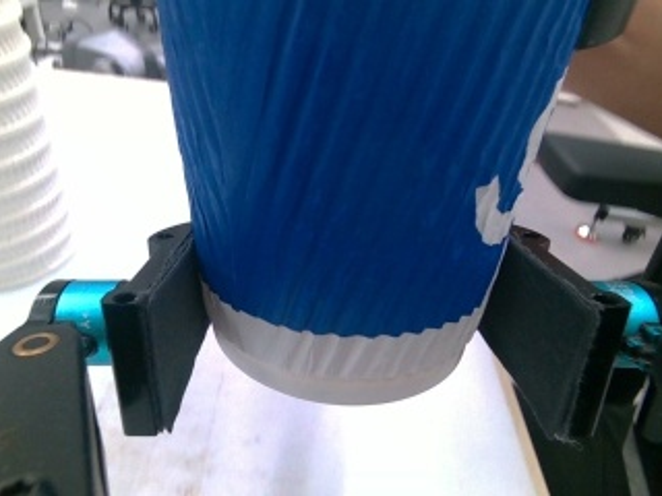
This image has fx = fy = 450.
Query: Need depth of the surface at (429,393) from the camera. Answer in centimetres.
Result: 22.8 cm
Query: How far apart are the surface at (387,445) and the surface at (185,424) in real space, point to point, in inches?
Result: 3.6 in
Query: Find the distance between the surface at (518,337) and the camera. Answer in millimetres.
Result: 92 mm
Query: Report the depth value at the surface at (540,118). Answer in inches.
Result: 2.6 in
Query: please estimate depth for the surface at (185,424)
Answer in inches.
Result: 7.7 in
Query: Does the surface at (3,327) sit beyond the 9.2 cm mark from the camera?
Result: Yes
